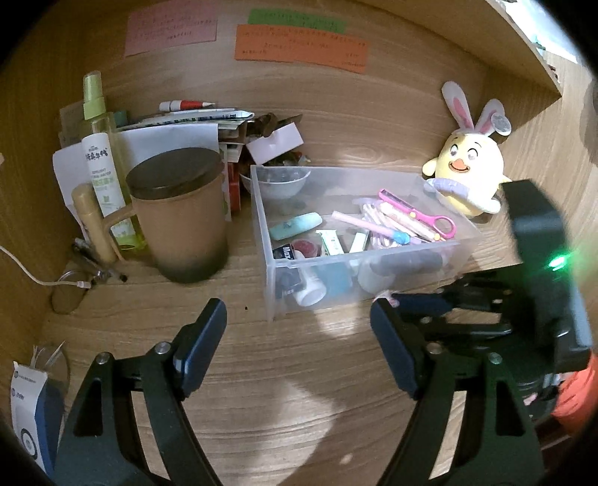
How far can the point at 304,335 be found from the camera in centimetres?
19.4

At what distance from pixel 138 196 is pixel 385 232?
0.248 meters

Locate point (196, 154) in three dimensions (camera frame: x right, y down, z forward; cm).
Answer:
(-9.7, -8.3, 19.0)

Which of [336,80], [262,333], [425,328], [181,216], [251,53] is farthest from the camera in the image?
[336,80]

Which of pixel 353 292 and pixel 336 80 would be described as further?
pixel 336 80

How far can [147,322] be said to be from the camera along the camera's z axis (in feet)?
0.581

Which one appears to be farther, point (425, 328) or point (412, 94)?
point (412, 94)

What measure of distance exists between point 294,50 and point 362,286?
34.0 centimetres

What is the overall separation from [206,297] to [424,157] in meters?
0.493

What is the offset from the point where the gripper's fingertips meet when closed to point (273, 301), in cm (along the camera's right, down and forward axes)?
(-2.0, 1.3, 5.0)

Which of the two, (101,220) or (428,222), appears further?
(428,222)

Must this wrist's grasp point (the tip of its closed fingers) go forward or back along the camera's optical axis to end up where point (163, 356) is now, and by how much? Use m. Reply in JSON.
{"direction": "back", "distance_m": 0.066}

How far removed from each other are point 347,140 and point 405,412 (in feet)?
1.328

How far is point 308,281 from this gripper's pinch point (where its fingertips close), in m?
0.043

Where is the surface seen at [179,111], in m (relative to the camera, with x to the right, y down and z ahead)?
(-0.174, -0.191, 0.263)

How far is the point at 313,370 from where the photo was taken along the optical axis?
0.550 feet

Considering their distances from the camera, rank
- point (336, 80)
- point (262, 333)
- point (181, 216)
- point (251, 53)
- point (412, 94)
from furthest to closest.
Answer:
point (412, 94) → point (336, 80) → point (251, 53) → point (262, 333) → point (181, 216)

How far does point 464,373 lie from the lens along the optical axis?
0.186 ft

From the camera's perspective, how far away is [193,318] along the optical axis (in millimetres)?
191

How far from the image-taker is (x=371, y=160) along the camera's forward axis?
16.31 inches

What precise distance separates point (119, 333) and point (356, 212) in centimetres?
34.8

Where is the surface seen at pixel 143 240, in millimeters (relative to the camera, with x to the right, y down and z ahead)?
(-179, -1, 221)

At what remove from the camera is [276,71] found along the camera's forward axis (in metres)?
0.275

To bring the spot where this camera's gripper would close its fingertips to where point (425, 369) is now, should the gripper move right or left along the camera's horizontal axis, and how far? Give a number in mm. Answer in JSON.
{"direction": "right", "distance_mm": 45}

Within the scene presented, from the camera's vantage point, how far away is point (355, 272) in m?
0.182

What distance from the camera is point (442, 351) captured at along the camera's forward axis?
66 millimetres
